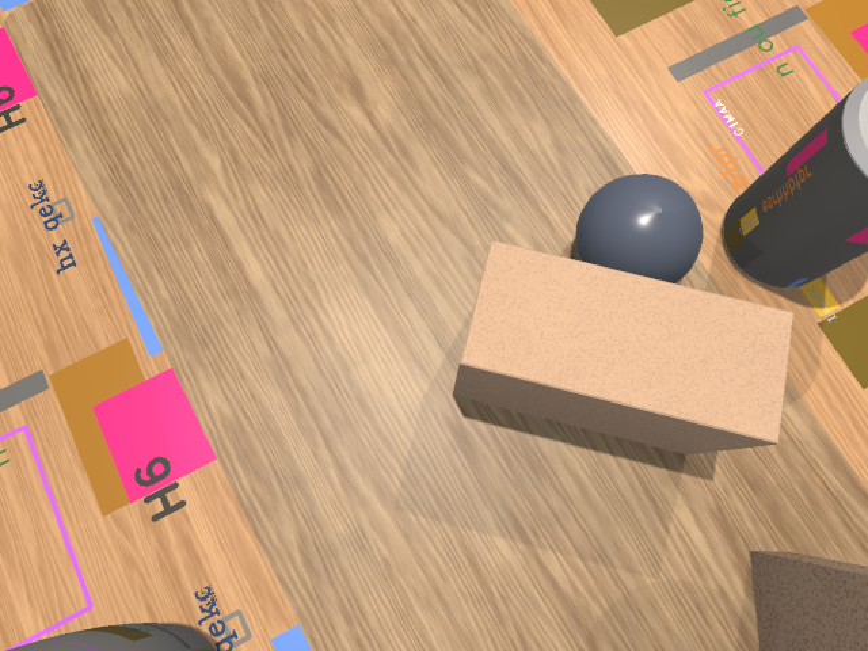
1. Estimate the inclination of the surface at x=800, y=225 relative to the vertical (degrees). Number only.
0
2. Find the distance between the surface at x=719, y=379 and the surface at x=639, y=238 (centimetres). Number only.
8.6
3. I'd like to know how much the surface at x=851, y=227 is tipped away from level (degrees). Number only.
90
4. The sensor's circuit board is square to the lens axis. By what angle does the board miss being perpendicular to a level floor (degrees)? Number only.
76
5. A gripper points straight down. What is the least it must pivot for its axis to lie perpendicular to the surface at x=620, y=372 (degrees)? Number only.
0
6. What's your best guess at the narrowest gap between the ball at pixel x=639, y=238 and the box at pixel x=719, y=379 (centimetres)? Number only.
1.5
